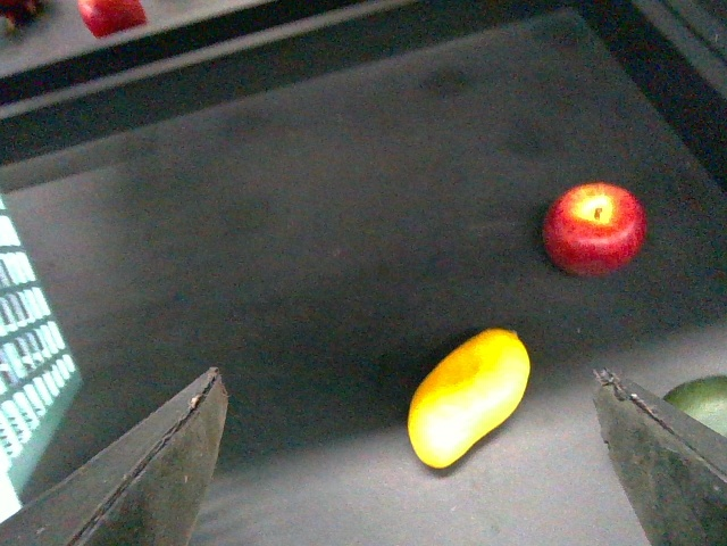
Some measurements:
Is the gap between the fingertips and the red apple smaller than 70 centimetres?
Yes
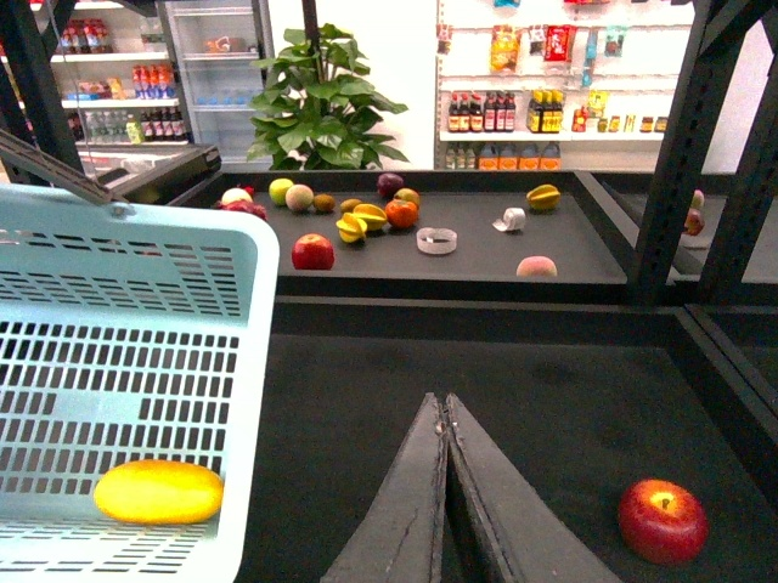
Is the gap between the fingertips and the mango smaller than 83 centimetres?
Yes
